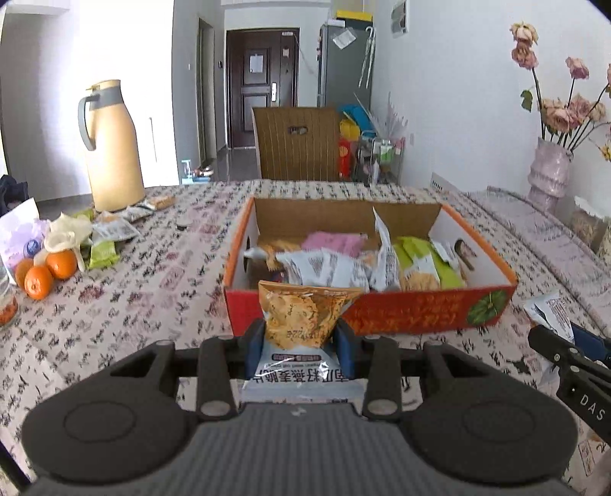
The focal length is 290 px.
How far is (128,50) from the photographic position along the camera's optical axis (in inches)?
72.38

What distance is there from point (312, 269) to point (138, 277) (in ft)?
0.84

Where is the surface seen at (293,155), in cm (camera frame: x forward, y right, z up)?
(118.9, -3.1, 43.5)

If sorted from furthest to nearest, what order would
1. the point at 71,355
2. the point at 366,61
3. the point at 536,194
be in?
the point at 366,61
the point at 536,194
the point at 71,355

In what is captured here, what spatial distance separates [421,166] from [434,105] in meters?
0.43

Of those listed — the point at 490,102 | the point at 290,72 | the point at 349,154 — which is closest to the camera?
the point at 490,102

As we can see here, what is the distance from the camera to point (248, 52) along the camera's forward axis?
370.6 cm

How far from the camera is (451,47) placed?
108.9cm

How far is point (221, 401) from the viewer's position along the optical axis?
0.201 ft

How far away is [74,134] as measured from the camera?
87.74 inches

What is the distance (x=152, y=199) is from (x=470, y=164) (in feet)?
4.37

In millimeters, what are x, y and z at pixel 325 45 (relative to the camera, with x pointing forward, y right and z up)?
(2384, 264, 2188)

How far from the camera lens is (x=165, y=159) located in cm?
251.6

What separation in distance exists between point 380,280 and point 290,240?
0.737 feet

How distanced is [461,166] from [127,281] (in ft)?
4.83

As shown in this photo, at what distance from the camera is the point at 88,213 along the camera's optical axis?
1.538ft

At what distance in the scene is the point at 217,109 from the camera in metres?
3.69

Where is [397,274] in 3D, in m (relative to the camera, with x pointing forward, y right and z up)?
(0.266, 0.094, -0.019)

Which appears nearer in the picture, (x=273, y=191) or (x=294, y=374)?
(x=294, y=374)

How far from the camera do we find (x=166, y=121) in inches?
91.10

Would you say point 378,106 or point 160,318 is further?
point 378,106

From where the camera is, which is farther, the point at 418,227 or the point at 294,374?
the point at 418,227

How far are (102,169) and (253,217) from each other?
1.328 ft
